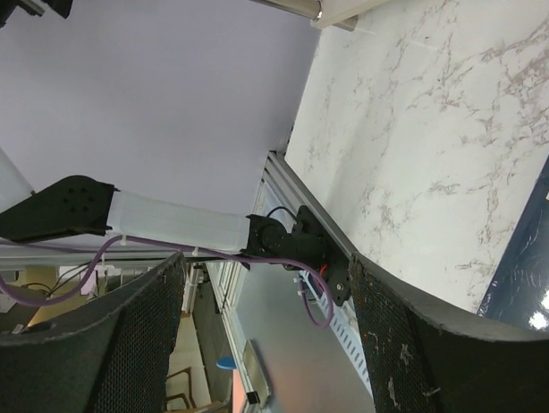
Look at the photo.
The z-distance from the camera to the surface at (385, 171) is 47.6 cm.
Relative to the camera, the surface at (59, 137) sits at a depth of 65.3 cm.
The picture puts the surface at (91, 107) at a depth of 64.3 cm.
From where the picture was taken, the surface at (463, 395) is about 6.1 cm away.
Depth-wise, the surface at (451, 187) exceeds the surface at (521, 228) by 8.2 cm.
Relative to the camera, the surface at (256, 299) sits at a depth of 87.1 cm.
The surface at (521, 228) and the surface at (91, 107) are 68.2 cm apart.
